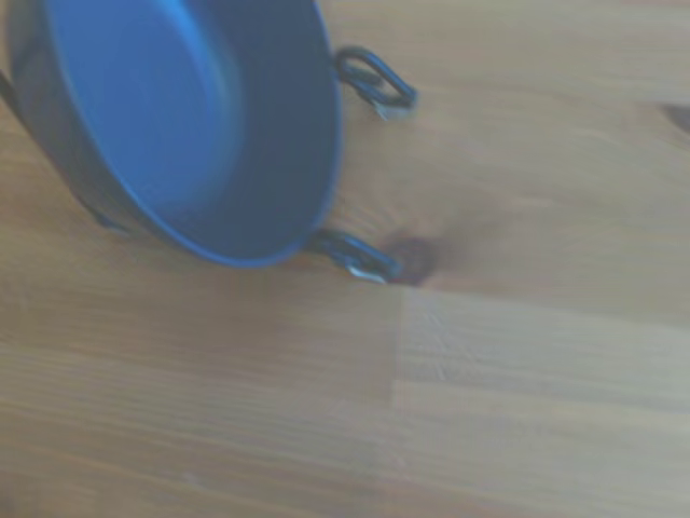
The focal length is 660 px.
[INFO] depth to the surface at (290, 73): 11 inches
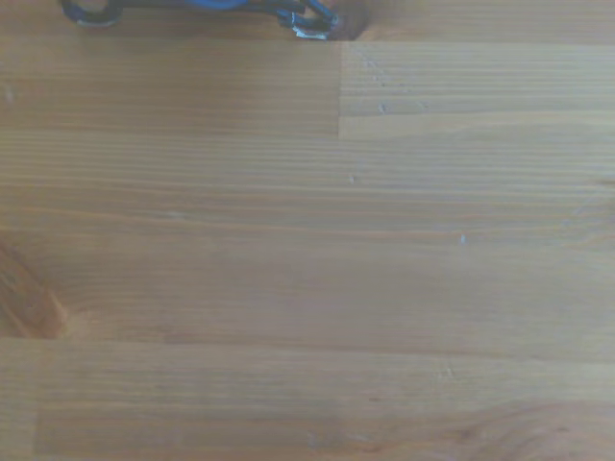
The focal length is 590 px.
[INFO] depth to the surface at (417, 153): 10 inches
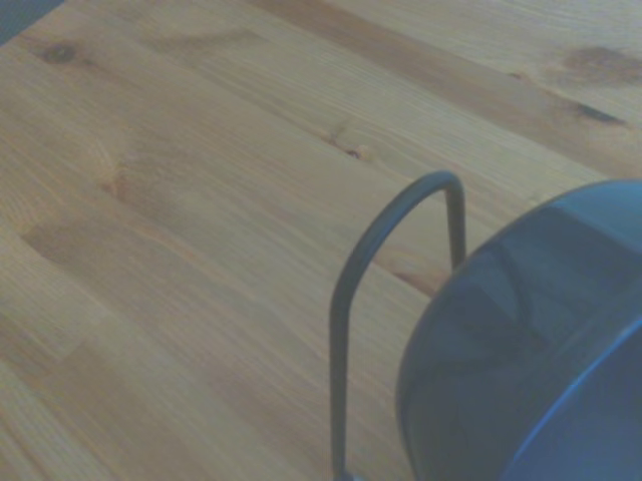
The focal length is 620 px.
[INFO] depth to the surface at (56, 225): 13 inches
